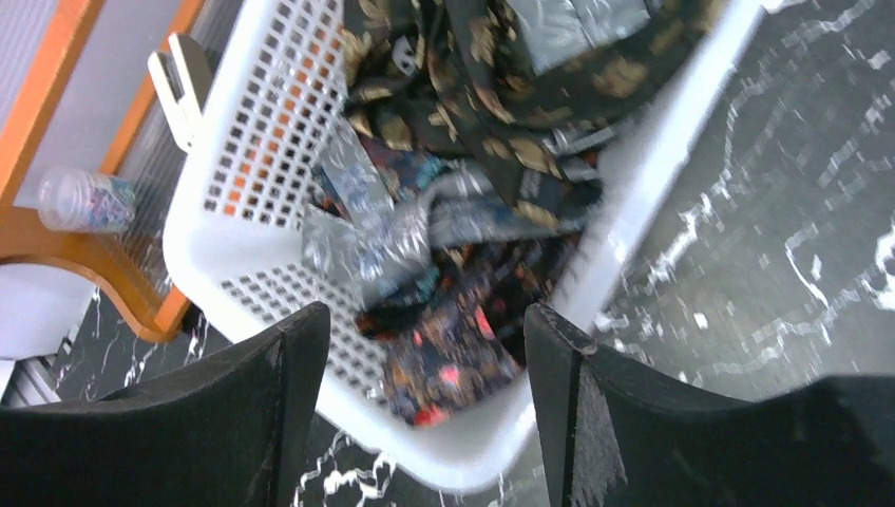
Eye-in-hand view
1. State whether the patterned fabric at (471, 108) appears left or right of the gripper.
right
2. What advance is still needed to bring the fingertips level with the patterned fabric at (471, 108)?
0.151 meters
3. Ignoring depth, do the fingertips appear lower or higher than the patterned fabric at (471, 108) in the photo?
lower
